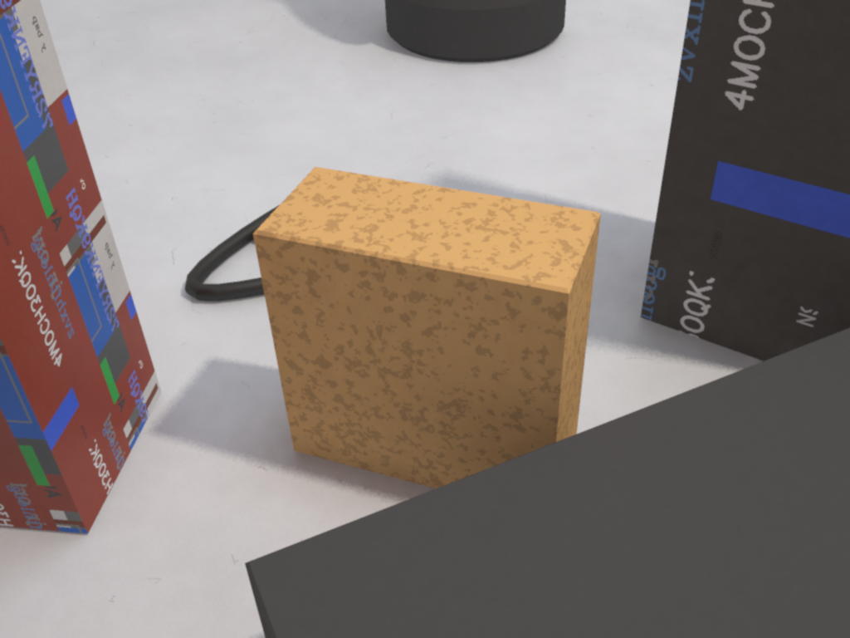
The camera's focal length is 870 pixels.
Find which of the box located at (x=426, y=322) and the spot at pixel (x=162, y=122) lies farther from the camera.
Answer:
Seen from the camera, of the box located at (x=426, y=322) and the spot at pixel (x=162, y=122) the further one is the spot at pixel (x=162, y=122).
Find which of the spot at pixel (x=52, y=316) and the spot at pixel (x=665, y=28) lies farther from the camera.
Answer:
Seen from the camera, of the spot at pixel (x=52, y=316) and the spot at pixel (x=665, y=28) the further one is the spot at pixel (x=665, y=28).
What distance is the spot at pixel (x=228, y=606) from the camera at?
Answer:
The depth of the spot at pixel (x=228, y=606) is 8.9 inches.
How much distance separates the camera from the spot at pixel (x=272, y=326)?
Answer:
The spot at pixel (x=272, y=326) sits 9.2 inches from the camera.
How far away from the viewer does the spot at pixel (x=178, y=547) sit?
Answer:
Relative to the camera, the spot at pixel (x=178, y=547) sits at a depth of 9.5 inches.
